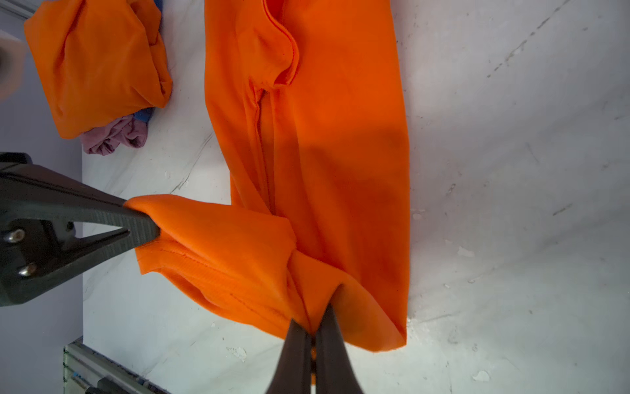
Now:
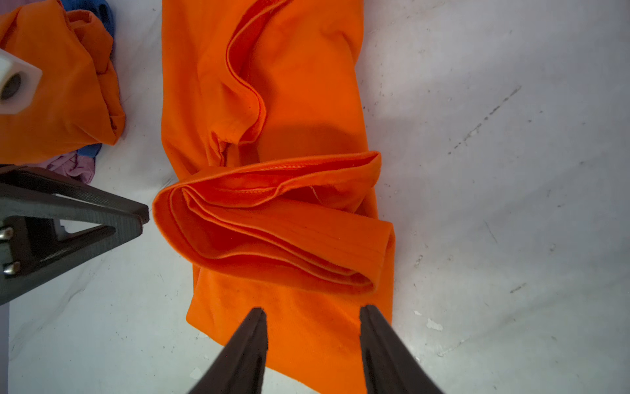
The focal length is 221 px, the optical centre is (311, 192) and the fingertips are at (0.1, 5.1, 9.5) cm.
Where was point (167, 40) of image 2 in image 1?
[209, 1]
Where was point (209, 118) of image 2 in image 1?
[246, 69]
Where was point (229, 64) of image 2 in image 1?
[265, 5]
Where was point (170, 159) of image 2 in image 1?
[210, 113]
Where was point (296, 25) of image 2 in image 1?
out of view
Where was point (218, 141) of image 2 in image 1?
[254, 89]
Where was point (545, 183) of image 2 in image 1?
[602, 96]
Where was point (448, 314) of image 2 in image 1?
[481, 240]
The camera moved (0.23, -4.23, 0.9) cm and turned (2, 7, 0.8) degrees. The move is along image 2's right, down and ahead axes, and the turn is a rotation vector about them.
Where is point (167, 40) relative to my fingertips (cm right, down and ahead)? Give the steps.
Match in image 1: (209, 1)
Lens distortion: small
Corrected for the turn = (209, 1) rotated by (-2, -7, -0.8) degrees = (175, 4)
Disparity in y = 4 − 40 = -36 px
Pixels from centre = 4 − 192 = -188 px
Depth = (focal length × move down − pixels from centre × move ahead) / disparity = (221 × (-4.23) − (-188) × 0.9) / (-36) = (-934.83 − (-169.2)) / (-36) = -765.63 / (-36) = 21.3 cm
Right of the camera ≈ -13.9 cm
Down from the camera ≈ -13.6 cm
From the fingertips = (right, down, depth) − fingertips = (-13.9, -13.6, 21.3) − (0.1, 5.1, 9.5) = (-14.0, -18.7, 11.8) cm
Is that point where the fingertips would close? no
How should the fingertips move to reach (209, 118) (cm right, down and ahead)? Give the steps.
Match in image 1: (246, 69)
Lens distortion: small, but non-square pixels can throw off triangulation
Estimated depth ≈ 21.0 cm
Right of the camera ≈ -9.7 cm
Down from the camera ≈ -6.5 cm
From the fingertips = (right, down, depth) − fingertips = (-9.7, -6.5, 21.0) − (0.1, 5.1, 9.5) = (-9.8, -11.6, 11.5) cm
Is that point where the fingertips would close? no
